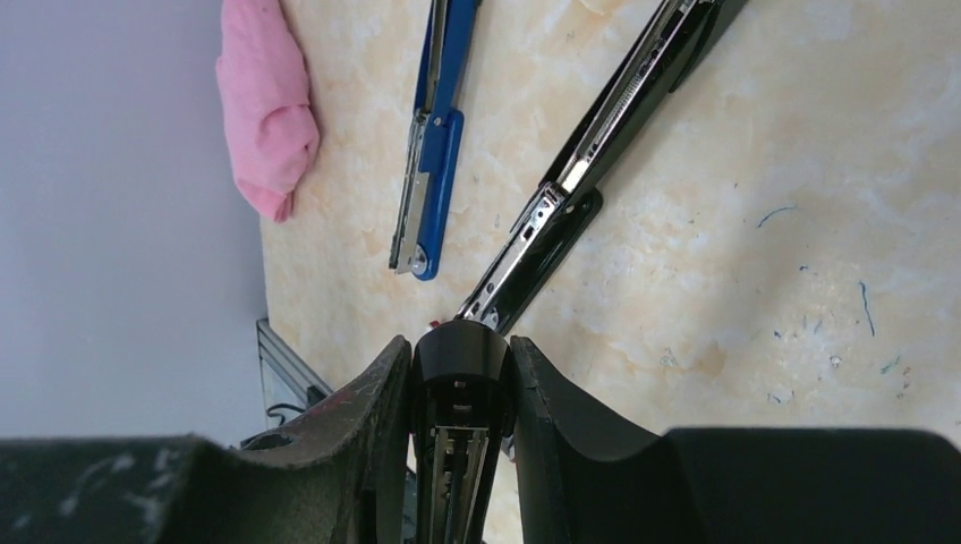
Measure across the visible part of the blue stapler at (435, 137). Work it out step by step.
Actual size ≈ 3.8 cm
Opposite edges: (410, 134), (459, 141)
Apparent size = sqrt((459 - 410)^2 + (141 - 134)^2) = 49 px
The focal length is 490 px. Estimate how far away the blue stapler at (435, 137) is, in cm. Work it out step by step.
Depth = focal length * actual size / apparent size = 490 * 3.8 / 49 = 38.0 cm
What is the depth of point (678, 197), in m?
0.263
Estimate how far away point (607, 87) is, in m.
0.249
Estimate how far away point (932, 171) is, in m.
0.187
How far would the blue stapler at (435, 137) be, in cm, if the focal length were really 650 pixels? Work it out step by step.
Depth = focal length * actual size / apparent size = 650 * 3.8 / 49 = 50.4 cm
